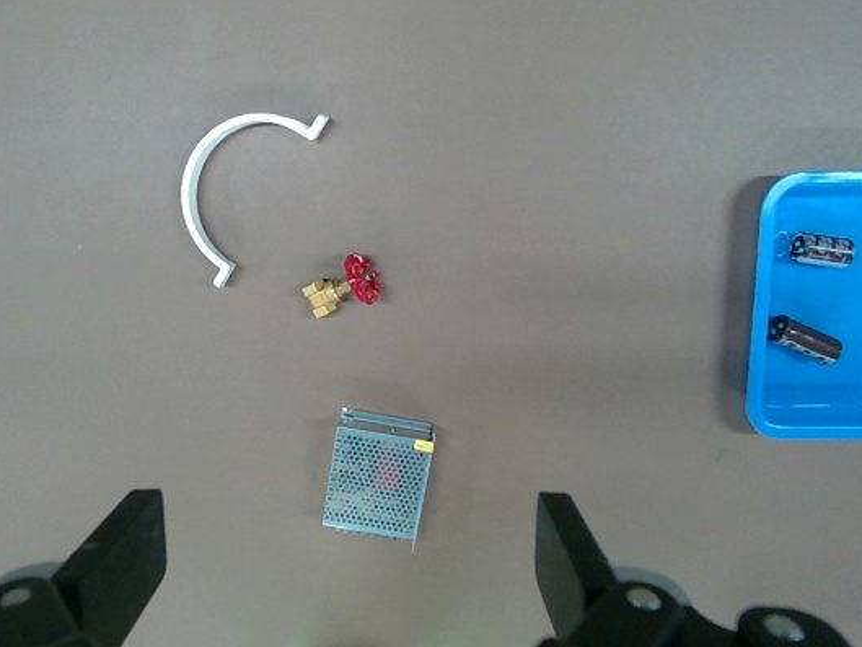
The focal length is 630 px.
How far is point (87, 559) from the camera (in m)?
0.117
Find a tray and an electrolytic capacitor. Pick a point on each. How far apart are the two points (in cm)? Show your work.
Tray: pixel (849, 396), depth ≈ 64.5 cm
Electrolytic capacitor: pixel (787, 331), depth ≈ 61.2 cm
Difference in the image plane ≈ 11.0 cm
Depth difference = 64.5 - 61.2 = 3.3 cm
Total distance = sqrt(difference in the image plane^2 + depth difference^2) = sqrt(11.0^2 + 3.3^2) = 11.5 cm
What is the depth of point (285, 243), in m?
0.644
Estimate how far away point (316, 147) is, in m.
0.628
